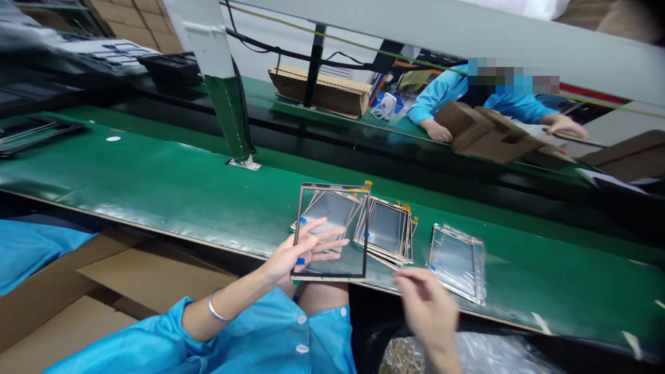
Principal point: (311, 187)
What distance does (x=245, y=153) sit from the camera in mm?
472

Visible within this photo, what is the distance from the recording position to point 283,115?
1111mm

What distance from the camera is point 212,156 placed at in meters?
0.544

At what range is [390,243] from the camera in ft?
1.376

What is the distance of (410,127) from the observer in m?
1.030

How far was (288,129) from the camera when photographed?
753mm

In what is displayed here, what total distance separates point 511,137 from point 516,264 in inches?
30.95

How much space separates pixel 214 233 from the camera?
14.79 inches

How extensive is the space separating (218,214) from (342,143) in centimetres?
62.4

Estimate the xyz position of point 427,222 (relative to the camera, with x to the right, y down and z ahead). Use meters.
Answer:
(0.358, 0.142, 0.510)

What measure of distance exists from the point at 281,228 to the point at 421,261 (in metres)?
0.371

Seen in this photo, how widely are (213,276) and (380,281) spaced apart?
691 mm

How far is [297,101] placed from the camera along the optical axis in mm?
950

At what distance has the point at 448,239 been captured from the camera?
0.486 metres

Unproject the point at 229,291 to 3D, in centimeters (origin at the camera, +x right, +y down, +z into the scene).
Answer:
(-12.3, 20.4, 24.8)

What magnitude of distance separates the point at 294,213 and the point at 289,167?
23.2 cm

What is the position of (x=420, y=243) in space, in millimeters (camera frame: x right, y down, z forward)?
(300, 203, 454)

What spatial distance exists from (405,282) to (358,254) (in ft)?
0.546
